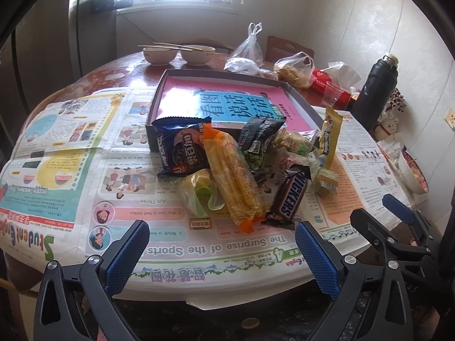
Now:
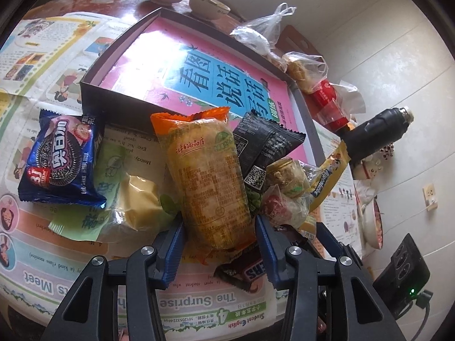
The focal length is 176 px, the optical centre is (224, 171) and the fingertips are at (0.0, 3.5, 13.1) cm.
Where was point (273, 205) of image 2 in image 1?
[287, 162]
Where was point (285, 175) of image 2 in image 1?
[288, 141]
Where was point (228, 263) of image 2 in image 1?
[269, 211]
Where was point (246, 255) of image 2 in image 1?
[276, 198]
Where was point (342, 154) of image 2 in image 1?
[332, 115]
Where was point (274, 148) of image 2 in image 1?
[263, 128]
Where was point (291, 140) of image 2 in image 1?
[275, 121]
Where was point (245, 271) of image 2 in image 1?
[280, 209]
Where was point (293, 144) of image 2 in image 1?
[277, 123]
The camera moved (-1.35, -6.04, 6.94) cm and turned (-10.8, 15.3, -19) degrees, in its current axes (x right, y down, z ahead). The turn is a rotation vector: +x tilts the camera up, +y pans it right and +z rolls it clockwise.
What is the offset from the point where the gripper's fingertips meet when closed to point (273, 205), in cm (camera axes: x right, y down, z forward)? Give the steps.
Same point in image 1: (287, 162)
Lens distortion: small
Corrected for the turn = (287, 162) rotated by (10.8, -15.3, 19) degrees = (244, 143)
Shift in y = 143 - 205 = -62 px
Pixels from centre = 143 - 171 = -28 px
Depth = (focal length * move down - pixels from centre * move ahead) / shift = (176 * (-6.04) - (-28) * 6.94) / (-62) = (-1063.04 - (-194.32)) / (-62) = -868.72 / (-62) = 14.0 cm
Right of the camera ≈ 4.1 cm
Down from the camera ≈ 2.8 cm
From the fingertips = (right, down, depth) - fingertips = (4.1, 2.8, 14.0) - (0.0, 3.5, 13.1) = (4.1, -0.7, 0.9) cm
Would the fingertips close on that exact spot? maybe
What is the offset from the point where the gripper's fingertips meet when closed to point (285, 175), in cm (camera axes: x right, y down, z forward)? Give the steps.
Same point in image 1: (288, 141)
Lens distortion: small
Corrected for the turn = (288, 141) rotated by (10.8, -15.3, 19) degrees = (252, 124)
Shift in y = 124 - 175 = -51 px
Pixels from centre = 124 - 171 = -47 px
Depth = (focal length * move down - pixels from centre * move ahead) / shift = (176 * (-6.04) - (-47) * 6.94) / (-51) = (-1063.04 - (-326.18)) / (-51) = -736.86 / (-51) = 14.4 cm
Right of the camera ≈ 5.3 cm
Down from the camera ≈ 0.3 cm
From the fingertips = (right, down, depth) - fingertips = (5.3, 0.3, 14.4) - (0.0, 3.5, 13.1) = (5.3, -3.2, 1.3) cm
Would the fingertips close on that exact spot? no
